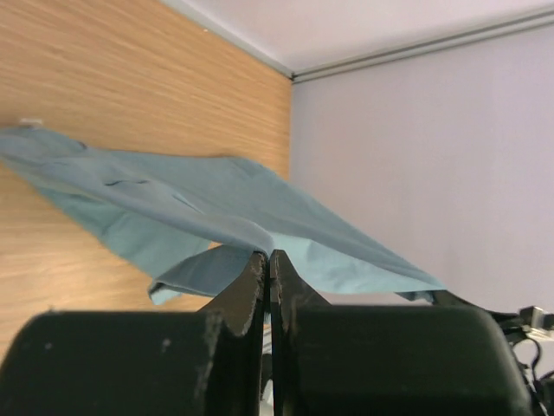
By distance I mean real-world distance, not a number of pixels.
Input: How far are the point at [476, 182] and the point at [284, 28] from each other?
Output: around 55.9 cm
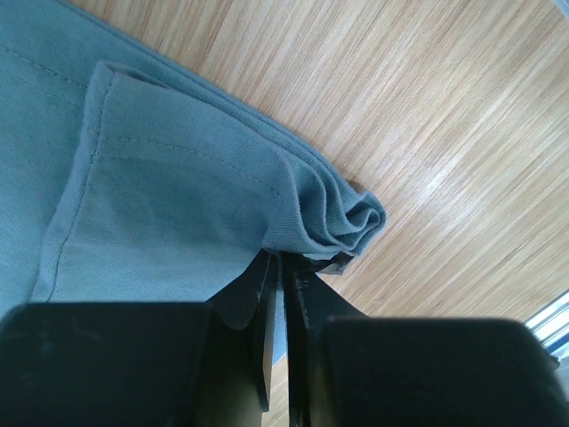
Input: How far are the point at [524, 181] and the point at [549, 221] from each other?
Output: around 4.2 cm
